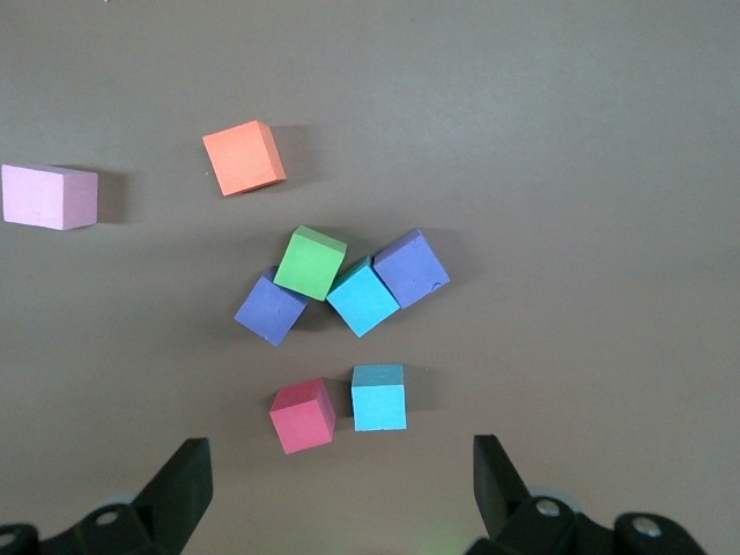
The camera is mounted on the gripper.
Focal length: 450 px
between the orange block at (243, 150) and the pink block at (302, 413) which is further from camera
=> the pink block
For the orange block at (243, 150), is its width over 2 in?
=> yes
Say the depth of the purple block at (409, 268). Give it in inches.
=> roughly 19.0 in
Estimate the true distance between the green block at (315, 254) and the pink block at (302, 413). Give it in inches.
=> roughly 7.6 in
